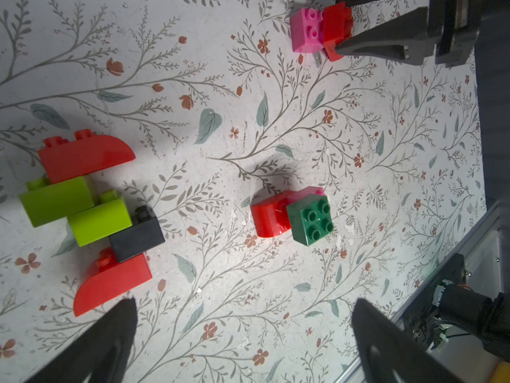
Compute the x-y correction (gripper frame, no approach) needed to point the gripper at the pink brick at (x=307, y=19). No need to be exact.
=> Right 7 centimeters, up 12 centimeters
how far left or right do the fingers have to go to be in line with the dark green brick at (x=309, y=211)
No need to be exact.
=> Right 6 centimeters
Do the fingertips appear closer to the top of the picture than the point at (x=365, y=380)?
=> Yes
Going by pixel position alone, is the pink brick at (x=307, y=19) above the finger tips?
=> Yes
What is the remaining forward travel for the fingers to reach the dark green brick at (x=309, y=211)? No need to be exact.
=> 9 centimeters
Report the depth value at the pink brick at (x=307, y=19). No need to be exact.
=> 22 centimeters
